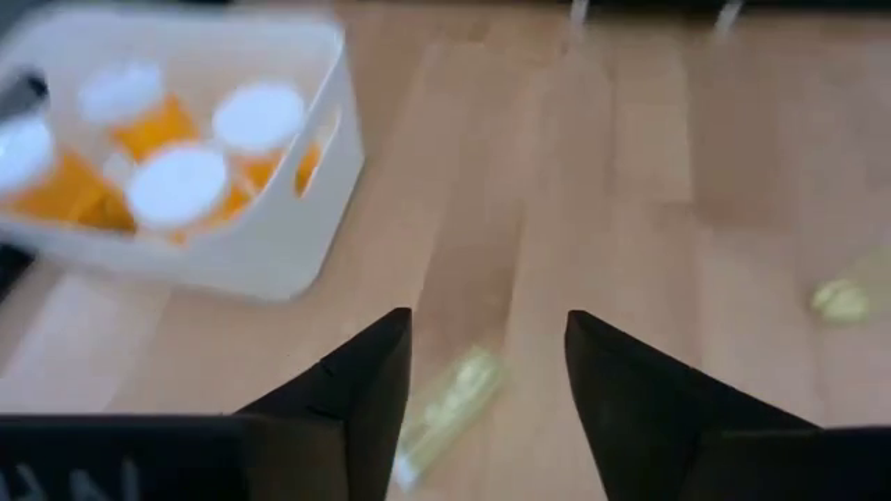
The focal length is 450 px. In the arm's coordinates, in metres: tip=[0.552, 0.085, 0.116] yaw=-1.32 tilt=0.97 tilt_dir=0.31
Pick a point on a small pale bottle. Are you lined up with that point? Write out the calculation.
Small pale bottle: pixel (446, 397)
Spot straight below the gripper: (494, 440)
Gap right in the picture ≈ -0.022 m
Gap up in the picture ≈ 0.019 m
Picture right, in the arm's axes = (cos(yaw), sin(yaw)) = (cos(-1.32), sin(-1.32)) = (0.248, -0.969)
Picture up, in the arm's axes = (-sin(yaw), cos(yaw)) = (0.969, 0.248)
Move = gap right × picture right + gap up × picture up = -0.022 × (0.248, -0.969) + 0.019 × (0.969, 0.248) = (0.013, 0.026) m
Goal = tip + move = (0.552, 0.085) + (0.013, 0.026) = (0.565, 0.111) m
Length of the move = √(0.013² + 0.026²) = 0.029 m
Lined up (within 0.02 m)? 0.029 ≥ 0.02, so no
